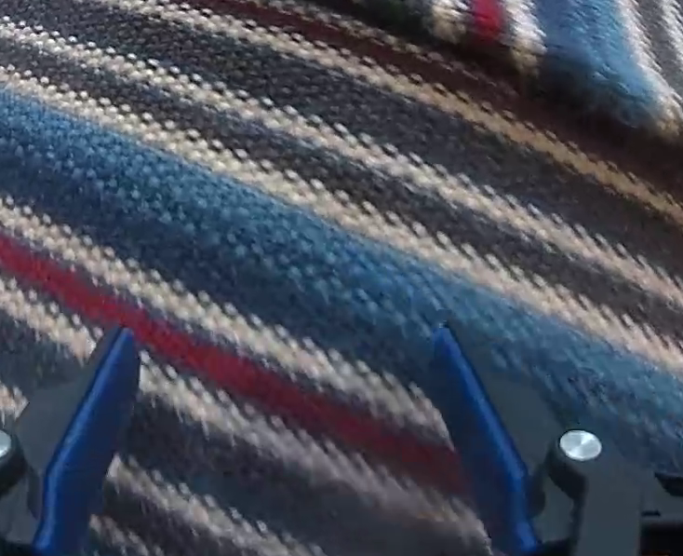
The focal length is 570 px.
### What distance is the surface at column 305, row 68 from the camera at in cm?
About 15.7 centimeters.

### please estimate depth for the striped knit sweater seen at column 116, row 161
Measure in cm.
Looks like 14.7 centimeters.

### Which is nearest the camera out of the surface at column 480, row 406 and the surface at column 227, row 168?
The surface at column 480, row 406 is in front.

